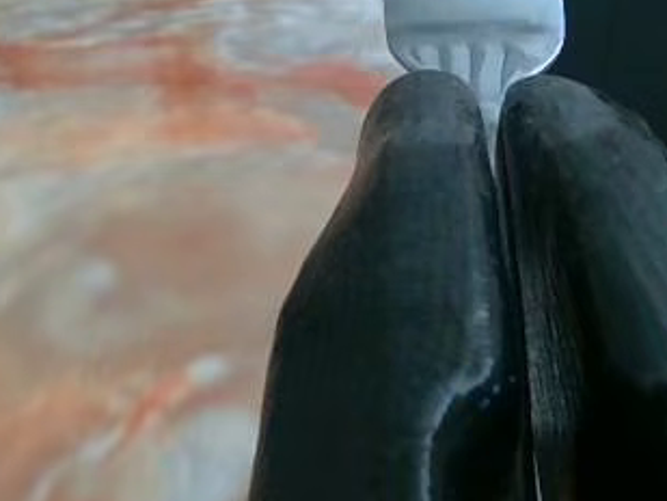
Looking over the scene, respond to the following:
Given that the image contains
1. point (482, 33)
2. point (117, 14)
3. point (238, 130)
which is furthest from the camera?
point (117, 14)

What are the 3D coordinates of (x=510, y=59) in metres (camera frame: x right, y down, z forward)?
(0.023, -0.025, 0.112)

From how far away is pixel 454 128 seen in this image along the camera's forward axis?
80 millimetres

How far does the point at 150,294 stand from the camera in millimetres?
296

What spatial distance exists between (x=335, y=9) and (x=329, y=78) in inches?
3.88

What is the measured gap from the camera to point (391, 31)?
4.59 inches

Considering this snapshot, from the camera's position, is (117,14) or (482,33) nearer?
(482,33)

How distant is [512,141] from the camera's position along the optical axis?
0.084 metres

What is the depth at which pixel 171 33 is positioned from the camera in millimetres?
480

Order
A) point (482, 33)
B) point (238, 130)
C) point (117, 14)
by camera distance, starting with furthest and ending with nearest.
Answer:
point (117, 14) > point (238, 130) > point (482, 33)

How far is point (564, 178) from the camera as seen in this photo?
2.79 inches

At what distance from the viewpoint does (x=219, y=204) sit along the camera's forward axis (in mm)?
341

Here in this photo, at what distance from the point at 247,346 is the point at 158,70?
8.35 inches

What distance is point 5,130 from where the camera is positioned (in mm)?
387

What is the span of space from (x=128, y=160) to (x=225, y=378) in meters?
0.136

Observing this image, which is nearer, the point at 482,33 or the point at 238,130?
the point at 482,33

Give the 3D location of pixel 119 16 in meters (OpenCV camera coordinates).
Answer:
(-0.124, -0.136, 0.499)

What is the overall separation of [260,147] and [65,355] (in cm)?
13.9

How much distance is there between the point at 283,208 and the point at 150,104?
110mm

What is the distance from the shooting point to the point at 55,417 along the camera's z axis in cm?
25.3

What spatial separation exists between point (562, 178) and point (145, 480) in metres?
0.190

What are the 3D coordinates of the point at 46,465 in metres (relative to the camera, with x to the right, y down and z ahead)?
(-0.075, 0.056, 0.240)
